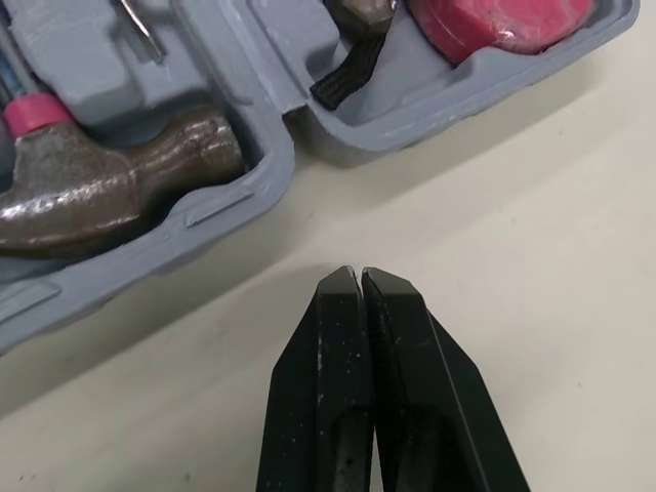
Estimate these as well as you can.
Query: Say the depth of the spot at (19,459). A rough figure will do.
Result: That's 86 millimetres.
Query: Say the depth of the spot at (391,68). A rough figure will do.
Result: Approximately 119 millimetres.
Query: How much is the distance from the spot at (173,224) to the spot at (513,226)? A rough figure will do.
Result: It comes to 97 millimetres.
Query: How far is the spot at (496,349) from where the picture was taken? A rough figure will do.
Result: I'd say 113 millimetres.
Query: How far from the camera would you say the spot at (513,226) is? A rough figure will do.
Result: Maybe 123 millimetres.
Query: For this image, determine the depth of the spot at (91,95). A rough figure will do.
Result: The spot at (91,95) sits about 89 millimetres away.
